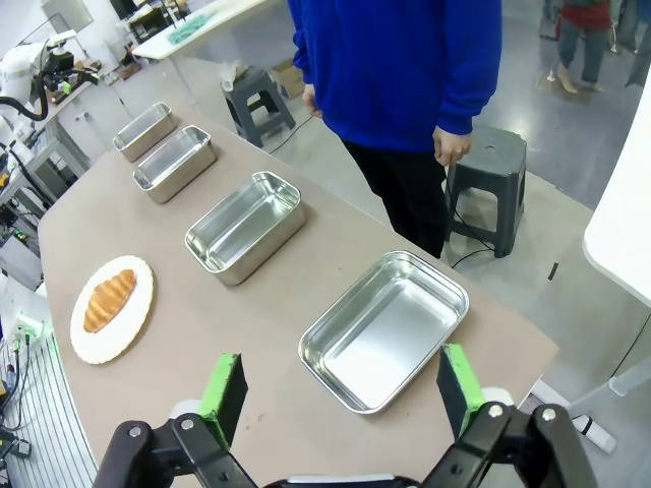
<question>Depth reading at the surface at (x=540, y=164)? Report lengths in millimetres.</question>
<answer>1590 mm</answer>
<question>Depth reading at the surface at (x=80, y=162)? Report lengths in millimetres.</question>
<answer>2637 mm</answer>
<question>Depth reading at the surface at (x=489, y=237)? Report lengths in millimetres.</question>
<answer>1346 mm</answer>
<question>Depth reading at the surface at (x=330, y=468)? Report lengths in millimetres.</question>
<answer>373 mm</answer>
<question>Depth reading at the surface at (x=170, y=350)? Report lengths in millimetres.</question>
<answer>520 mm</answer>
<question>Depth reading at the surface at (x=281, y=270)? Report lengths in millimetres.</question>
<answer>551 mm</answer>
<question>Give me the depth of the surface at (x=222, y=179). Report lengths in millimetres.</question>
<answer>720 mm</answer>
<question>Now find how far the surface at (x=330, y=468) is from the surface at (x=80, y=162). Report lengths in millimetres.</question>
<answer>3274 mm</answer>
